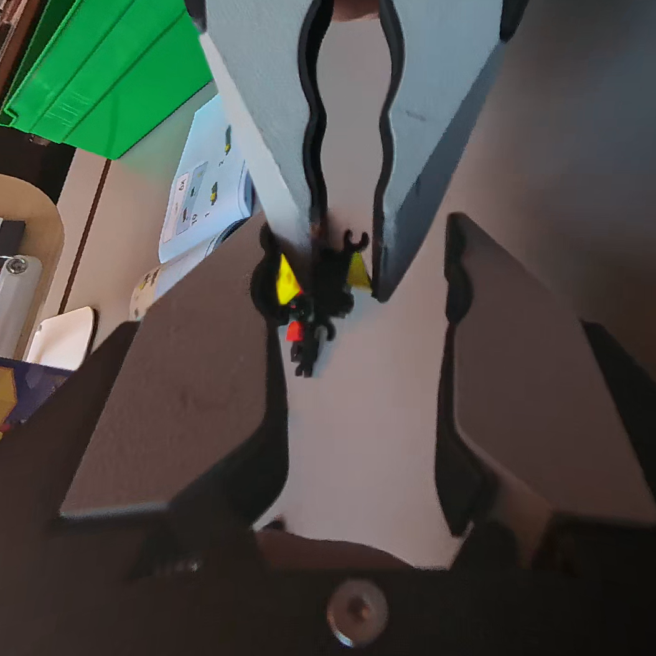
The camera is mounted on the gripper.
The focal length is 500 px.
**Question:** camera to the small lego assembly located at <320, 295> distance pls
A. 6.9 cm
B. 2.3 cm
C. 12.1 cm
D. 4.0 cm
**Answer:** C

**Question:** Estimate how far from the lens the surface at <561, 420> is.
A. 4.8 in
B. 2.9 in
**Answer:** B

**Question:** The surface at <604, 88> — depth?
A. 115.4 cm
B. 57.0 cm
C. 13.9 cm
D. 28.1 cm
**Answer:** C

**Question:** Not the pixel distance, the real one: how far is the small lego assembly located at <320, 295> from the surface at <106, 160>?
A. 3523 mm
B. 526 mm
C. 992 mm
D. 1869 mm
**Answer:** B

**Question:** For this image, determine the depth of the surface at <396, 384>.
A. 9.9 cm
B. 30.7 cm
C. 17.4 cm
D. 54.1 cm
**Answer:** C

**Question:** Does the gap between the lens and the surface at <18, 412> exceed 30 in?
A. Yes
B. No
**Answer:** B

